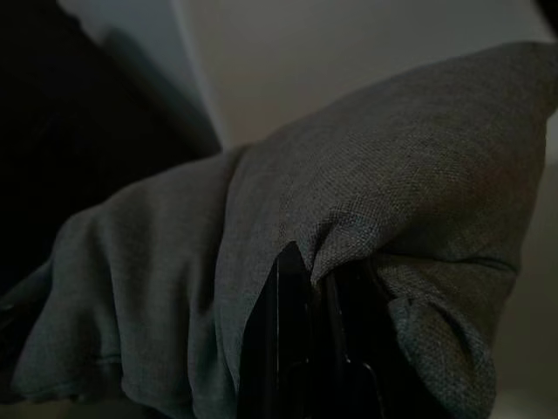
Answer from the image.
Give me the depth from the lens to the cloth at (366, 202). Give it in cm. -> 8.6 cm or so.
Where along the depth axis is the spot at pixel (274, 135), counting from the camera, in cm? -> About 18.7 cm from the camera.
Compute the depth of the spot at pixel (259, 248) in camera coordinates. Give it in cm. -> 12.1 cm, roughly.
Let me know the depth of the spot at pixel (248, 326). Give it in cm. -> Estimated at 7.7 cm.
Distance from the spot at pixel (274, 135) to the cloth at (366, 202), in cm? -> It's about 11.0 cm.
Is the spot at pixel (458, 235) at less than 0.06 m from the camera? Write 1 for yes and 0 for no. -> 0
